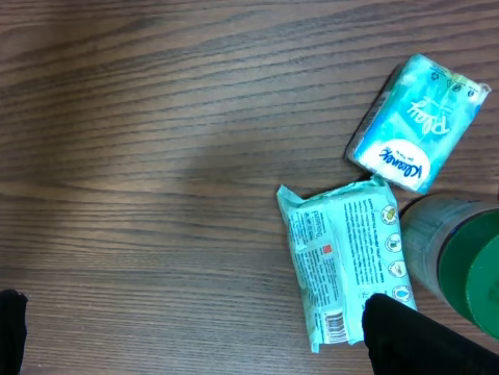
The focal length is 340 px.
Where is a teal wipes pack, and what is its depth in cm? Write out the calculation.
Pixel: (419, 118)
Edge pixels: (382, 175), (449, 70)
Apparent span = √((449 − 382)² + (175 − 70)²) = 125 px
Physical span ≈ 7.2 cm
Depth = focal length × physical span ÷ apparent span = 340 × 7.2 ÷ 125 = 19.6 cm
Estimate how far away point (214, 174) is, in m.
0.254
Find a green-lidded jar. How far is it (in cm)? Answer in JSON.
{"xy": [470, 239], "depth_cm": 16.9}
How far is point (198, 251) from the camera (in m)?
0.263
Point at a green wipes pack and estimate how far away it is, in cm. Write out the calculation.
Pixel: (343, 225)
Edge pixels: (296, 270), (401, 246)
Apparent span = √((401 − 296)² + (270 − 246)²) = 108 px
Physical span ≈ 6.9 cm
Depth = focal length × physical span ÷ apparent span = 340 × 6.9 ÷ 108 = 21.7 cm
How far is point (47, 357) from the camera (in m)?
0.290
